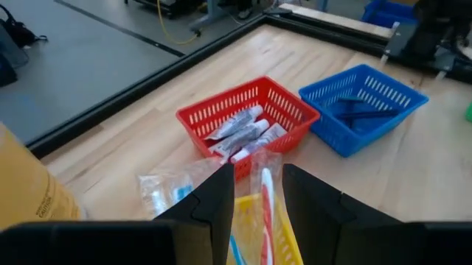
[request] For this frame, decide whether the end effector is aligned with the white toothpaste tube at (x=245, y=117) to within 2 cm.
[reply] no
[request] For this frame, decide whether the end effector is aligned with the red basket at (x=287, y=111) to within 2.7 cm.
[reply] no
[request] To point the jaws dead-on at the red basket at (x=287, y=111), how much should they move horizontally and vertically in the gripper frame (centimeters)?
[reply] It's 5.9 cm right and 2.9 cm down.
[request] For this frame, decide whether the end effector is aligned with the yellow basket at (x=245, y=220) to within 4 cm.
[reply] no
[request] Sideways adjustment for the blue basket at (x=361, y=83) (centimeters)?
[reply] Probably 19.5 cm right.
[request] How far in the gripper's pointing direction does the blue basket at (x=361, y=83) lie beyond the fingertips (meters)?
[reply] Approx. 0.305 m.
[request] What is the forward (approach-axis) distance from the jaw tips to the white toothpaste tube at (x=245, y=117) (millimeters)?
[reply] About 234 mm, forward only.
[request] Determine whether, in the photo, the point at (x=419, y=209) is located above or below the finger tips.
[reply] In the photo, the point at (x=419, y=209) is below the finger tips.
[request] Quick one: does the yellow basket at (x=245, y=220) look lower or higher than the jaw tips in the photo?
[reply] The yellow basket at (x=245, y=220) is lower in the photo.
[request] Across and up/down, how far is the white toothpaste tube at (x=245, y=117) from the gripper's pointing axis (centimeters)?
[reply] Shift 0.1 cm left and 3.8 cm down.
